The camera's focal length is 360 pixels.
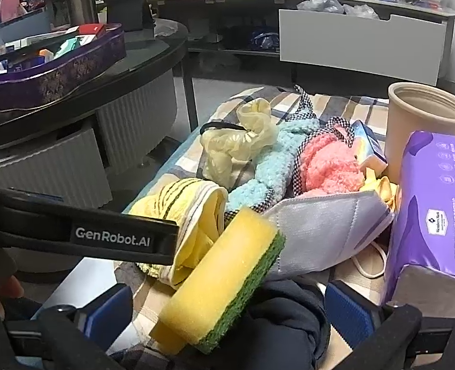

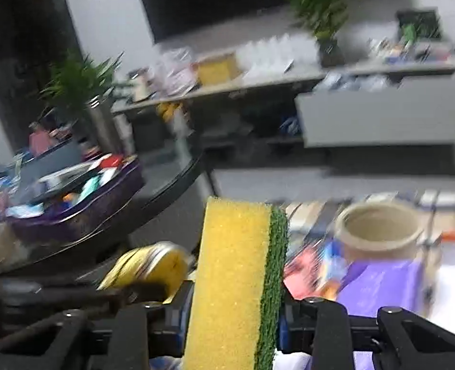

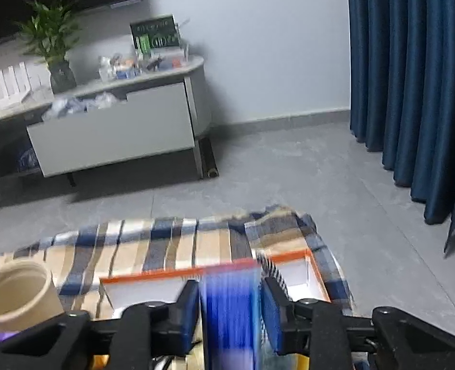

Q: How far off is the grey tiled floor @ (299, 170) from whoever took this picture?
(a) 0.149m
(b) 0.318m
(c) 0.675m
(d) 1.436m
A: (d) 1.436m
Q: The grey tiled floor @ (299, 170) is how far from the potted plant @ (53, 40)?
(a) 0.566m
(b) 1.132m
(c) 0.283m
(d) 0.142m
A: (b) 1.132m
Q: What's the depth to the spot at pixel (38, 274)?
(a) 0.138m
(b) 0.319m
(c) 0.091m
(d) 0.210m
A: (b) 0.319m
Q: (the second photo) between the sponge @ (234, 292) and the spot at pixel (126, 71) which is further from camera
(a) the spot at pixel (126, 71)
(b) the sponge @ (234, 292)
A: (a) the spot at pixel (126, 71)
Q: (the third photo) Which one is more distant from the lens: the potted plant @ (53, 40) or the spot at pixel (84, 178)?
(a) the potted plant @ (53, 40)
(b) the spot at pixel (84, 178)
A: (b) the spot at pixel (84, 178)
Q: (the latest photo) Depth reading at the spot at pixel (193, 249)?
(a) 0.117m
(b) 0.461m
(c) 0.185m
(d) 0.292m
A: (b) 0.461m
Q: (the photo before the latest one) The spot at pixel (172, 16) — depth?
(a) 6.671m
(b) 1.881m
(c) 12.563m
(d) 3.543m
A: (b) 1.881m
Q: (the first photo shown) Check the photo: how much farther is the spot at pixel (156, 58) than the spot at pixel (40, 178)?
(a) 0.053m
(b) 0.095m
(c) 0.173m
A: (b) 0.095m
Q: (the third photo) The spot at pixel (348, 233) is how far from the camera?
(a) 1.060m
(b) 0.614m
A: (a) 1.060m
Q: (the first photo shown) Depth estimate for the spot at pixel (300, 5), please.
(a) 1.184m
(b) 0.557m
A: (a) 1.184m
